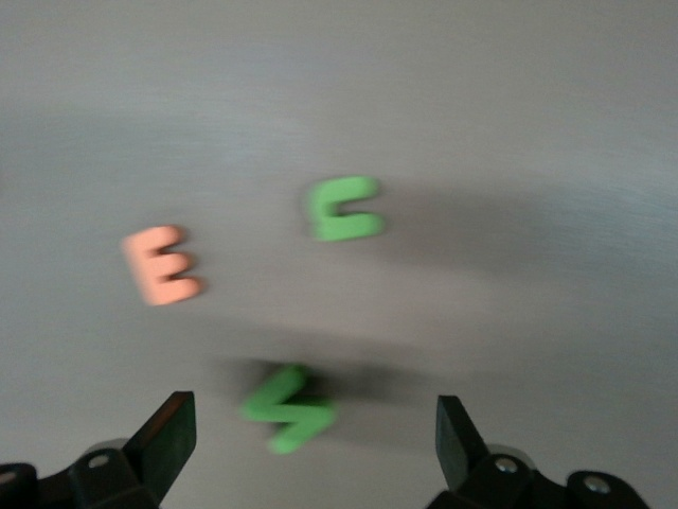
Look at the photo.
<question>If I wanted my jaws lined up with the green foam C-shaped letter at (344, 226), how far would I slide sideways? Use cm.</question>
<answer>1.1 centimeters right.</answer>
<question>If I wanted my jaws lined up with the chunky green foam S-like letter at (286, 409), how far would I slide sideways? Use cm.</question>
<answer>1.3 centimeters left.</answer>
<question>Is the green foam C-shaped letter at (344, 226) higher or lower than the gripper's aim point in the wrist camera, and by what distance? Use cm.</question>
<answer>7.5 centimeters up.</answer>
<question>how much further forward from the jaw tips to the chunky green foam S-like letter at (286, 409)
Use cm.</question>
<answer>0.9 centimeters.</answer>
